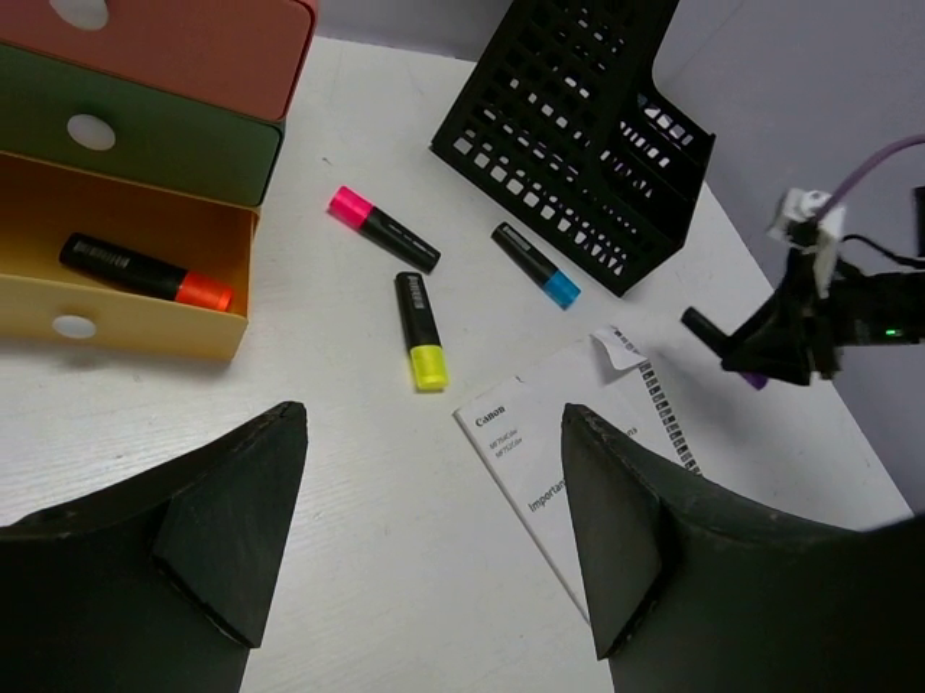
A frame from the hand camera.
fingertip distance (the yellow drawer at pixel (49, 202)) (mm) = 370
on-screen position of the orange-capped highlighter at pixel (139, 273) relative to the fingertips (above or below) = above
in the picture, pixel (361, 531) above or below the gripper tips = below
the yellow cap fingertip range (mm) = 292
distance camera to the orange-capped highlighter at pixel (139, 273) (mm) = 371
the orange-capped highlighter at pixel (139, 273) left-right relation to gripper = left
